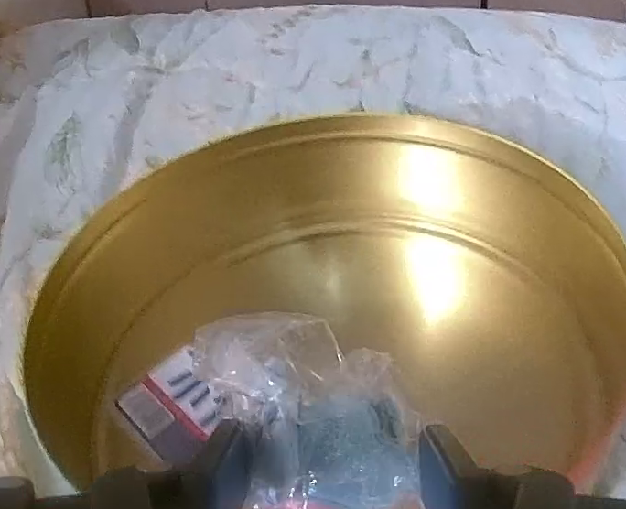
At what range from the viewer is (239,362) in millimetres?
142

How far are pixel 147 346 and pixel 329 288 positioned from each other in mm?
109

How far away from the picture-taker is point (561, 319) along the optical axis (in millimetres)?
340

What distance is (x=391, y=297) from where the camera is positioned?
1.262 ft

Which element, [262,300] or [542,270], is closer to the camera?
[542,270]

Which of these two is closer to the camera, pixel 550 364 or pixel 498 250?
pixel 550 364

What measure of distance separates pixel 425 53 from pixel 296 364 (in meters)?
0.456

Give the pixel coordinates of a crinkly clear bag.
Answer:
[311,416]

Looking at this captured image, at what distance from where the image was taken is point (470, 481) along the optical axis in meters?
0.095

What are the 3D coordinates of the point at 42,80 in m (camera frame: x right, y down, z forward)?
(-0.254, -0.165, 0.593)

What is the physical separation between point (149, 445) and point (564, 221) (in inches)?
8.90

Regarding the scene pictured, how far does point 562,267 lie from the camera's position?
1.101 feet

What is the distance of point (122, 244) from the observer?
13.96 inches

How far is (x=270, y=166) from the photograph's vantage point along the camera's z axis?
0.388 m

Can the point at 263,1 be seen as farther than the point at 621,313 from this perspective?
Yes

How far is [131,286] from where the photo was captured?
36.7cm

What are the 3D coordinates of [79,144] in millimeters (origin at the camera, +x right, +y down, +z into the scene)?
(-183, -87, 508)

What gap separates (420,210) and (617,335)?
0.147m
